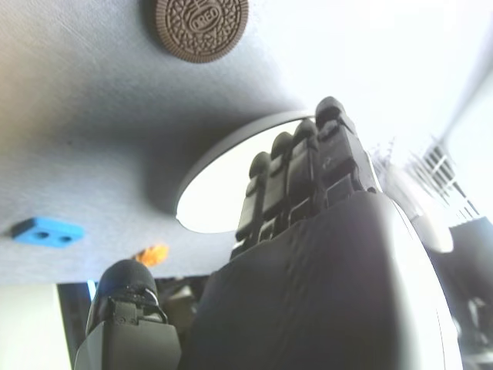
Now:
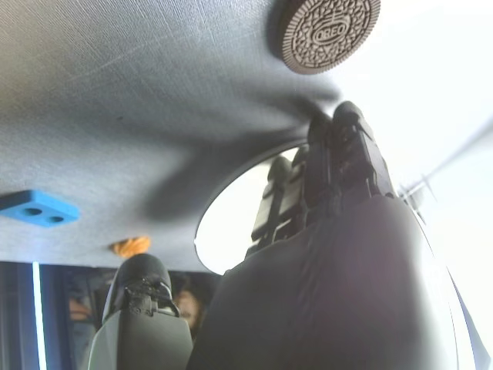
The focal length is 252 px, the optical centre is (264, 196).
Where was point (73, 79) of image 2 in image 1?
[15, 120]
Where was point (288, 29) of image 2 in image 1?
[159, 29]
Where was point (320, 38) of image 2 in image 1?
[198, 26]
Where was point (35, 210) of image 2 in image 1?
[43, 233]
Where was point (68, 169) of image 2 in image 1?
[53, 194]
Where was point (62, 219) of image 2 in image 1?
[71, 238]
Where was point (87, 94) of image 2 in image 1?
[32, 129]
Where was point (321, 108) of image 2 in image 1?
[255, 87]
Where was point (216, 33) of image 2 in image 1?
[106, 51]
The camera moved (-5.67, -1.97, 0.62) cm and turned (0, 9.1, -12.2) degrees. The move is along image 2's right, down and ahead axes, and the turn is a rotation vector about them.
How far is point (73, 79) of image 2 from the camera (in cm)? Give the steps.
Match in image 1: (15, 120)
Lens distortion: too large to triangulate
Depth ≈ 9.4 cm
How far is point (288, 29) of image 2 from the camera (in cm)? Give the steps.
Match in image 1: (159, 29)
Lens distortion: small
With the camera's turn undone = (159, 29) rotated by (0, -9.1, 12.2) degrees = (151, -7)
Parallax in x = 151 - 288 = -137 px
Pixels from centre = 151 - 264 = -113 px
Depth = (focal length * move right - pixels from centre * move ahead) / parallax = (252 * (-5.67) - (-113) * 0.62) / (-137) = (-1428.84 - (-70.06)) / (-137) = -1358.78 / (-137) = 9.9 cm
